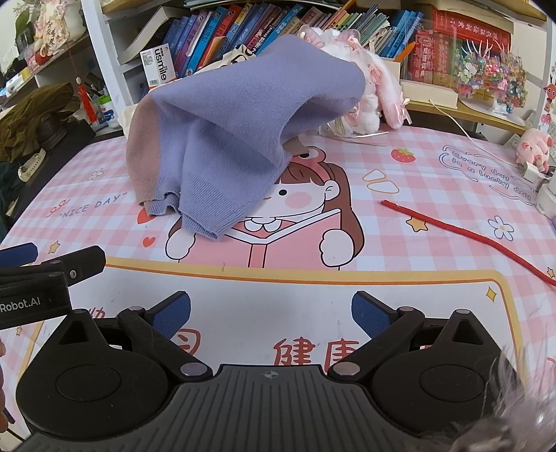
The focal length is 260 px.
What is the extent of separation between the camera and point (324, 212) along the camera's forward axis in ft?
0.89

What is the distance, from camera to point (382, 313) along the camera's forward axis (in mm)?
96

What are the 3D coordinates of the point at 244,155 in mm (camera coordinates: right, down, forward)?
(-30, -91, 306)

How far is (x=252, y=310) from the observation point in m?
0.20

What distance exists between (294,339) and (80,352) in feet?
0.52

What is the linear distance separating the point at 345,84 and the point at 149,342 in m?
0.29

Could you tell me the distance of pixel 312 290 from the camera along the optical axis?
211 millimetres

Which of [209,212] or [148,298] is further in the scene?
[209,212]

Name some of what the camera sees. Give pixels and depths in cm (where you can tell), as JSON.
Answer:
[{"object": "red pipe cleaner", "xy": [466, 233], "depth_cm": 22.0}, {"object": "small pink pig toy", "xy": [533, 146]}, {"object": "fluffy pink plush", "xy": [368, 92]}]

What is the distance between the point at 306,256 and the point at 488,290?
0.19 metres

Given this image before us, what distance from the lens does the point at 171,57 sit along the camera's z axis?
44.7cm

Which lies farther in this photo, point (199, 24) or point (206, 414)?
point (199, 24)

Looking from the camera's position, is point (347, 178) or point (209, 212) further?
point (347, 178)

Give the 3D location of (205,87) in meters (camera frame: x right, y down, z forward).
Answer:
(-0.066, -0.151, 0.238)

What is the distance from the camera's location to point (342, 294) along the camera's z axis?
0.669 ft

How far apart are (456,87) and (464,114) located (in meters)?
0.07

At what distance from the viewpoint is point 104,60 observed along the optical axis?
389mm

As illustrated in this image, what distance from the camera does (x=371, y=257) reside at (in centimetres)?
22.4
